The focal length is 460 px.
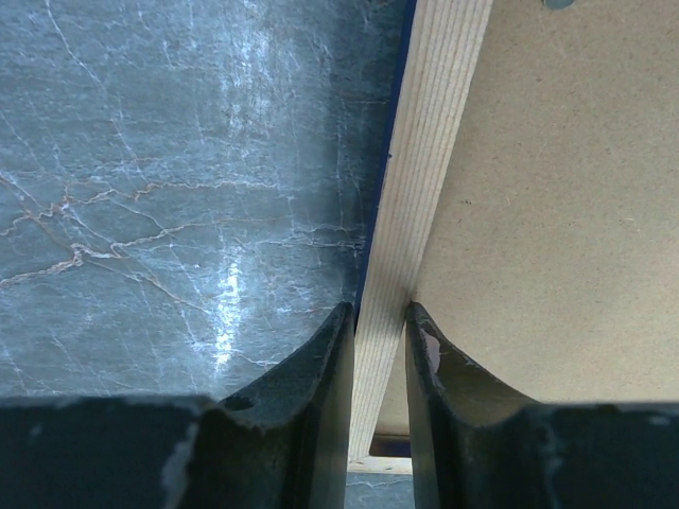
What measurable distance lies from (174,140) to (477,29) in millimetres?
82

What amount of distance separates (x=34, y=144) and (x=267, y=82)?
66 mm

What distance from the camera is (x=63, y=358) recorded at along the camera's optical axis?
7.37 inches

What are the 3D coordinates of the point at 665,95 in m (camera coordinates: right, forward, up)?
(0.083, 0.108, 0.040)

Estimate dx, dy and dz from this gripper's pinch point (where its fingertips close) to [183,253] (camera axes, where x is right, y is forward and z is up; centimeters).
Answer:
(-6.3, 0.3, 1.9)

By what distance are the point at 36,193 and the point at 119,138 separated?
1.32 inches

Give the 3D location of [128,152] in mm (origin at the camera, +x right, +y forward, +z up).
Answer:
(-57, 130, 28)

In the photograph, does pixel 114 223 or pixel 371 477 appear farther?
pixel 371 477

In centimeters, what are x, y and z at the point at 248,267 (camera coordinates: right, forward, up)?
(-2.9, 15.5, -0.4)

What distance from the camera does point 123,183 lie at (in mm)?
136

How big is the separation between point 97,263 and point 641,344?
0.199 meters

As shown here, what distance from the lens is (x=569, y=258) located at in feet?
0.468

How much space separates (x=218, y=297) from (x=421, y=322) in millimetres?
78

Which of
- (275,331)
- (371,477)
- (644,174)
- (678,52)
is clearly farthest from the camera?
(371,477)

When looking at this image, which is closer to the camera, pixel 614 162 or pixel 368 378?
pixel 614 162

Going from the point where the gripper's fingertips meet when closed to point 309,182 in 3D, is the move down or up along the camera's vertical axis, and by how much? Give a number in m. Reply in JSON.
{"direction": "up", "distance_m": 0.040}

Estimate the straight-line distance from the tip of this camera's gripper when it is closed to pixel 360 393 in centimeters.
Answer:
3.7

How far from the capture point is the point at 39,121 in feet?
0.413

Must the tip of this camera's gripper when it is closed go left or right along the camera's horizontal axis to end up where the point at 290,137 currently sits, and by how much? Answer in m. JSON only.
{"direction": "left", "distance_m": 0.026}

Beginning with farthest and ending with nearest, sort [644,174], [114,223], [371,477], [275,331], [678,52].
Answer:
[371,477]
[275,331]
[114,223]
[644,174]
[678,52]

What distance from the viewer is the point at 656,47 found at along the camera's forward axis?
0.101m

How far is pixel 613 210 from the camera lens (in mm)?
130

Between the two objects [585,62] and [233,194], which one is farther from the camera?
[233,194]

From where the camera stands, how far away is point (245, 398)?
3.09 inches

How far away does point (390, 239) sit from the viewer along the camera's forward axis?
12.9cm

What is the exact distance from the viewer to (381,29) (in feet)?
0.351

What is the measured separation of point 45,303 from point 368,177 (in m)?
0.122
